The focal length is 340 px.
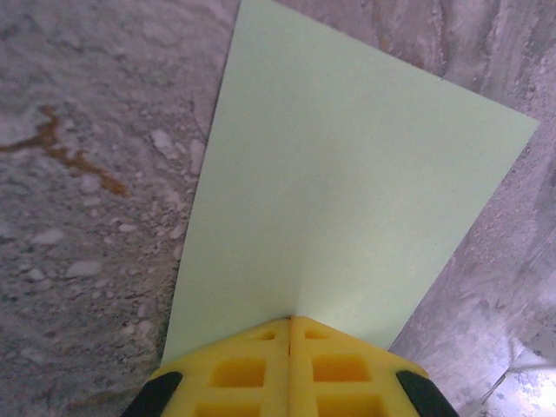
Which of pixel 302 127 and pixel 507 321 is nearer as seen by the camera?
pixel 302 127

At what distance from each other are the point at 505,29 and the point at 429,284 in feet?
0.293

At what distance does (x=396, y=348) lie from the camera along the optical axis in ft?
0.526

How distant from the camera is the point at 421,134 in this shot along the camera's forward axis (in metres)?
0.081

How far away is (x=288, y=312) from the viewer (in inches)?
3.43

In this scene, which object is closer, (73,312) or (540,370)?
(73,312)

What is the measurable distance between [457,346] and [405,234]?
185 mm

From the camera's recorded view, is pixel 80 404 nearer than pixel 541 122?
Yes

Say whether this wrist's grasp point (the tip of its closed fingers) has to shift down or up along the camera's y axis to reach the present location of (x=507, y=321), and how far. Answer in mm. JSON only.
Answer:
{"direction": "down", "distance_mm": 67}

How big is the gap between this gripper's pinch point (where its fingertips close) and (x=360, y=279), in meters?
0.026

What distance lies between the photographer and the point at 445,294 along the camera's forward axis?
159mm

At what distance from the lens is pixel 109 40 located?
3.8 centimetres

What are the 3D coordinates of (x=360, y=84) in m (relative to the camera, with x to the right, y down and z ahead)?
(0.015, -0.023, 0.063)

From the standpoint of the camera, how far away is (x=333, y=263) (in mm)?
87

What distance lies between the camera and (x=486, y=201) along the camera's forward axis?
123 mm

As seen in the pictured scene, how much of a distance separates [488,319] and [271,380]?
252 millimetres

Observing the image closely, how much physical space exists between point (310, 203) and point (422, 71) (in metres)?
0.036

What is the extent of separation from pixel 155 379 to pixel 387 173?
0.065 m

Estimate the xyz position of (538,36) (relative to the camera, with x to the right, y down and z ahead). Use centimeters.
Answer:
(6.7, -4.5, 8.9)

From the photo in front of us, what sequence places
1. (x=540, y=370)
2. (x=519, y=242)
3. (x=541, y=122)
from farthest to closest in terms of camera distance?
(x=540, y=370), (x=519, y=242), (x=541, y=122)

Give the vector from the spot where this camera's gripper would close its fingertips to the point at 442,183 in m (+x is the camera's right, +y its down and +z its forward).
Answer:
(0.045, -0.042, 0.005)

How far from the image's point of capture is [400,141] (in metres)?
0.077

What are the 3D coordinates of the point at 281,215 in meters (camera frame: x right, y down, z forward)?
(0.000, 0.001, 0.068)

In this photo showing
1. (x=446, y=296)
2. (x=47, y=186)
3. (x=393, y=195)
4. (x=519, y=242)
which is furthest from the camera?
(x=519, y=242)

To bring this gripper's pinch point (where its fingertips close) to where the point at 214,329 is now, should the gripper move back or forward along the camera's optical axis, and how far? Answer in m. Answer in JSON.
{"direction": "back", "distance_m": 0.018}

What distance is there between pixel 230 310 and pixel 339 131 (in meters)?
0.044

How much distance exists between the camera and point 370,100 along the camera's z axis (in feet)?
0.217
